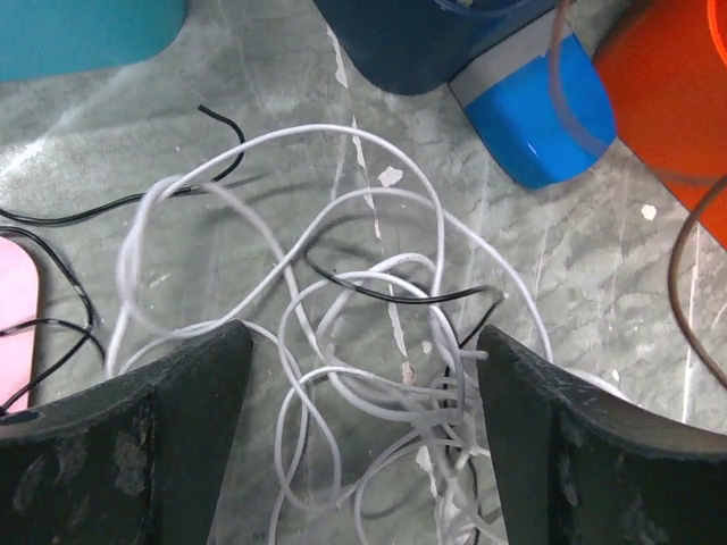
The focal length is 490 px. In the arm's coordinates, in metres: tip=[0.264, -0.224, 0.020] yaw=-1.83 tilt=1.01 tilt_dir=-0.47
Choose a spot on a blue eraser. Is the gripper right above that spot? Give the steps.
Blue eraser: at (500, 87)
Going straight down, the gripper lands at: (349, 331)
Error right in the picture ≈ 0.043 m
Error up in the picture ≈ 0.080 m
Picture right, in the arm's axes = (cos(yaw), sin(yaw)) = (cos(-1.83), sin(-1.83)) = (-0.256, -0.967)
Picture up, in the arm's axes = (-sin(yaw), cos(yaw)) = (0.967, -0.256)
Move = error right × picture right + error up × picture up = 0.043 × (-0.256, -0.967) + 0.080 × (0.967, -0.256) = (0.066, -0.062) m
Target = tip + move = (0.264, -0.224) + (0.066, -0.062) = (0.330, -0.286) m
Length of the move = √(0.066² + (-0.062)²) = 0.091 m
Lined up (within 0.02 m)? 0.091 ≥ 0.02, so no
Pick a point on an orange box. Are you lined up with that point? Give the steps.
Orange box: at (708, 102)
Going straight down, the gripper lands at: (349, 331)
Error right in the picture ≈ 0.110 m
Error up in the picture ≈ 0.077 m
Picture right, in the arm's axes = (cos(yaw), sin(yaw)) = (cos(-1.83), sin(-1.83)) = (-0.256, -0.967)
Picture up, in the arm's axes = (-sin(yaw), cos(yaw)) = (0.967, -0.256)
Move = error right × picture right + error up × picture up = 0.110 × (-0.256, -0.967) + 0.077 × (0.967, -0.256) = (0.046, -0.126) m
Target = tip + move = (0.264, -0.224) + (0.046, -0.126) = (0.310, -0.350) m
Length of the move = √(0.046² + (-0.126)²) = 0.134 m
Lined up (within 0.02 m)? 0.134 ≥ 0.02, so no
